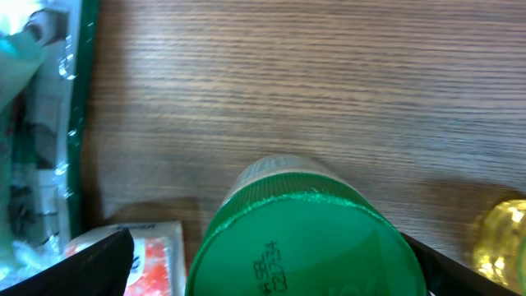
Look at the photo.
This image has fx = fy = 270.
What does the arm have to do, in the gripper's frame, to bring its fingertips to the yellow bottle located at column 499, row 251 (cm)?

Move 12.6 centimeters to the right, 3.6 centimeters down and 3.3 centimeters forward.

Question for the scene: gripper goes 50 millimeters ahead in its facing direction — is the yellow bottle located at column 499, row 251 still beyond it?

Nope

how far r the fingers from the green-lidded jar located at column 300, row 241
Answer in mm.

Approximately 30 millimeters.

